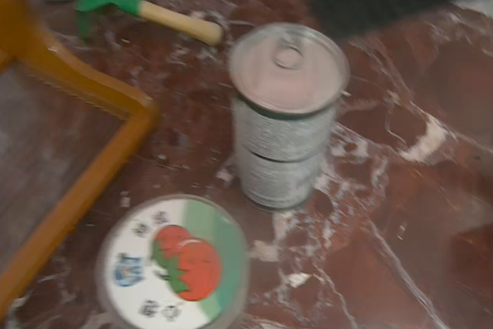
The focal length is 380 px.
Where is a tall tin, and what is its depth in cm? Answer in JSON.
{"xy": [285, 64], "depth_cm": 24.8}
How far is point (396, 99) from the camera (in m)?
0.396
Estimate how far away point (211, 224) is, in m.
0.225
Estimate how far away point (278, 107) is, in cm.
22.9
